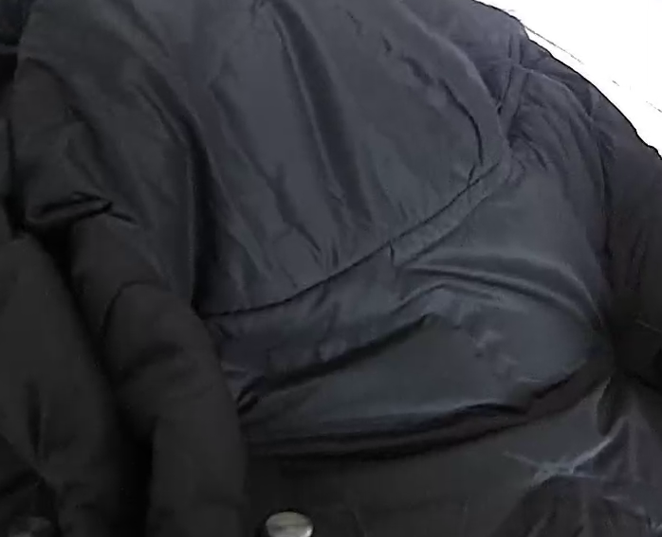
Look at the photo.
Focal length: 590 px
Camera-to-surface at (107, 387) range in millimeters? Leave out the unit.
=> 92
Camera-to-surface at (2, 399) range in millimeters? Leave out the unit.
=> 86
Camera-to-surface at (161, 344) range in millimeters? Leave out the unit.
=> 96
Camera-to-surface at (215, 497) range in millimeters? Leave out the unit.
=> 81
